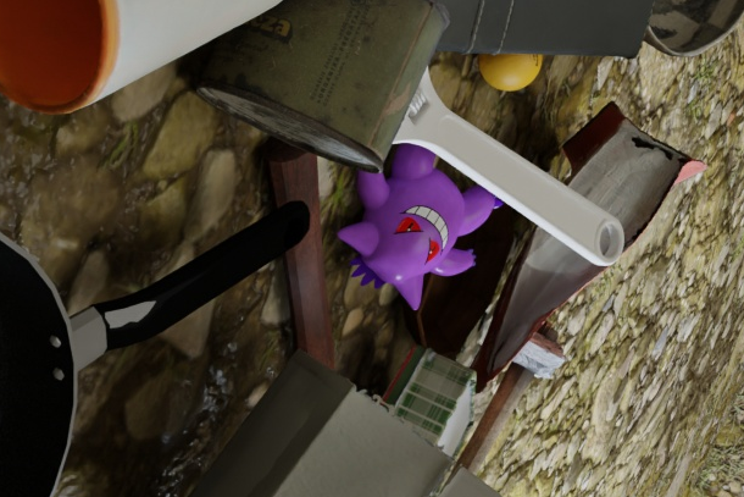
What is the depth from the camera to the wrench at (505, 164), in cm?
65.4
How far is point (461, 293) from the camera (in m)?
0.78
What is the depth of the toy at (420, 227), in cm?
66.7
